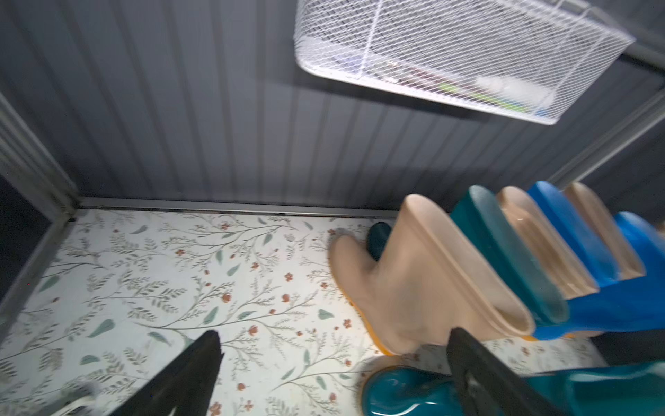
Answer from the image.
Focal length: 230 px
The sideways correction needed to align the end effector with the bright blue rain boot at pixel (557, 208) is 0.345 meters right.
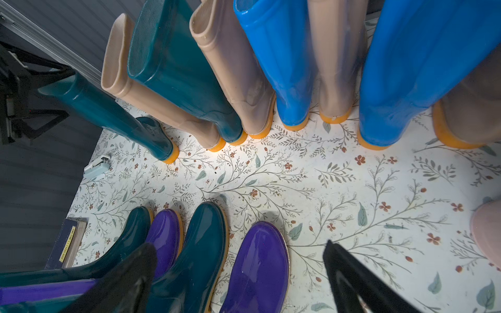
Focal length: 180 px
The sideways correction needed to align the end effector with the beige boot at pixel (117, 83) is 0.160 meters left.
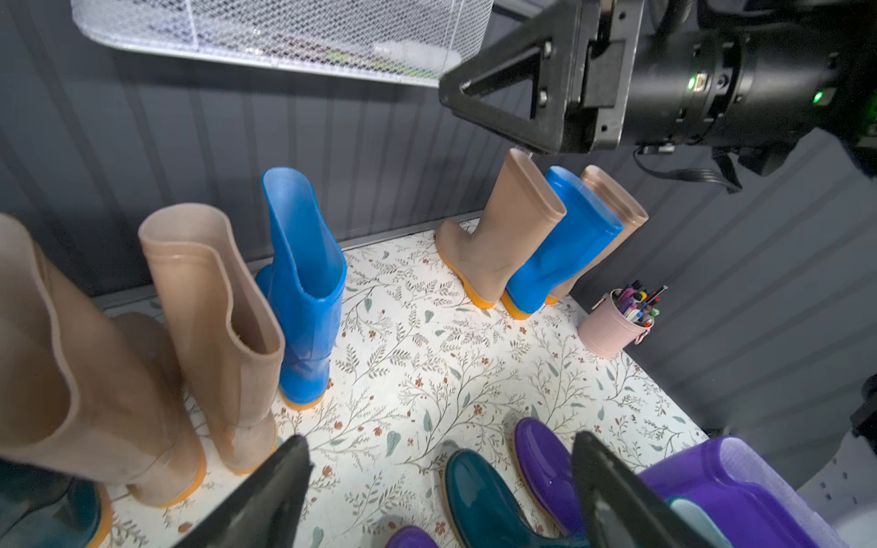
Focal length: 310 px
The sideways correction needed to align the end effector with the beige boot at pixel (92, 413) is 0.188 meters left.
